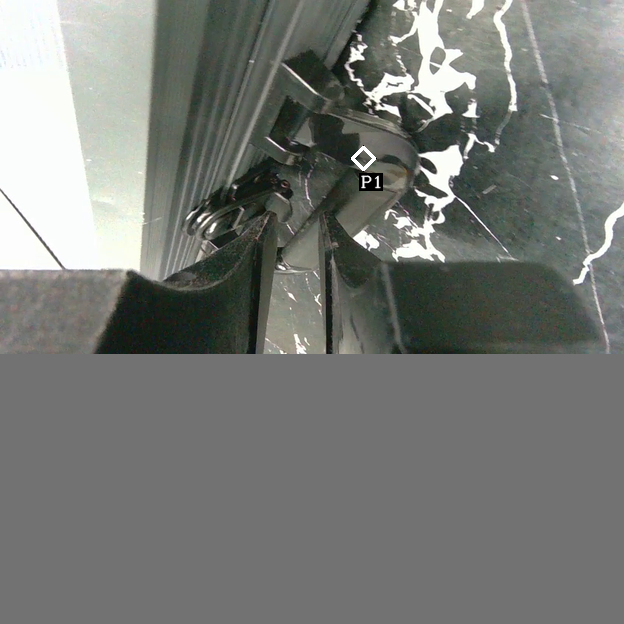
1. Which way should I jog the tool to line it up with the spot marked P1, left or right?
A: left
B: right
B: right
